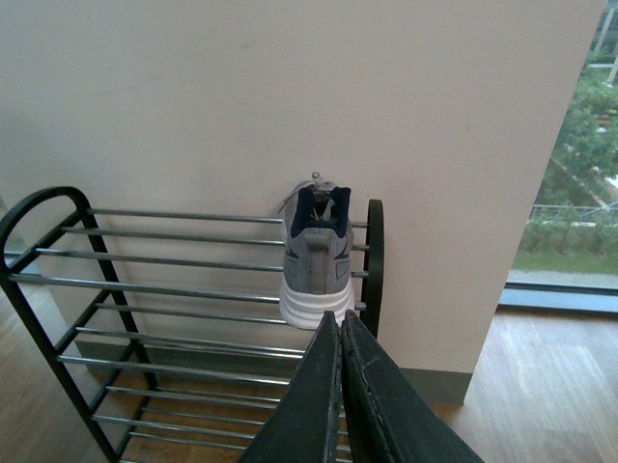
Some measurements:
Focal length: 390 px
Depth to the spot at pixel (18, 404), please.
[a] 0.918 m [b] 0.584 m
a

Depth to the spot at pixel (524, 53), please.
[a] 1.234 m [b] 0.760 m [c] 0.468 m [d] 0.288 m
c

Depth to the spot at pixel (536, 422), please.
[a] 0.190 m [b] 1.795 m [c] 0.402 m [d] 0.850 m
d

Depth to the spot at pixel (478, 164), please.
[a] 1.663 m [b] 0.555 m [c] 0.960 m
b

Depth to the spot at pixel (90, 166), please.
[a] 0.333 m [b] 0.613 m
b

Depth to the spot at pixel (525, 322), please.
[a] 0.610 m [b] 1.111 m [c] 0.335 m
b

